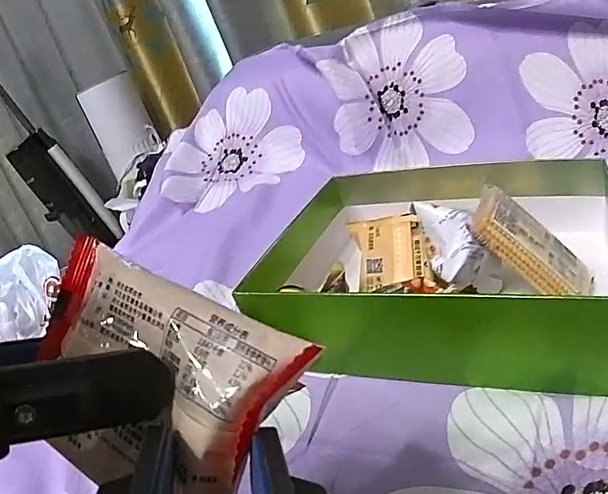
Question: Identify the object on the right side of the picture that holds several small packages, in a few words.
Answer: A green open box

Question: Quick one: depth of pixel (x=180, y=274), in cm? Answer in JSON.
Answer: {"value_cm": 53.6}

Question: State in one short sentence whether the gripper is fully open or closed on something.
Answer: The gripper is closed on a snack packet.

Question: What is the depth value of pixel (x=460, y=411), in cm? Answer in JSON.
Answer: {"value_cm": 26.9}

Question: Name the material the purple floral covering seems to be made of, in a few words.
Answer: Fabric

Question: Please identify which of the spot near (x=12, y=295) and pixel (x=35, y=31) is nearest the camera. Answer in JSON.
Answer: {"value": "spot near (x=12, y=295)"}

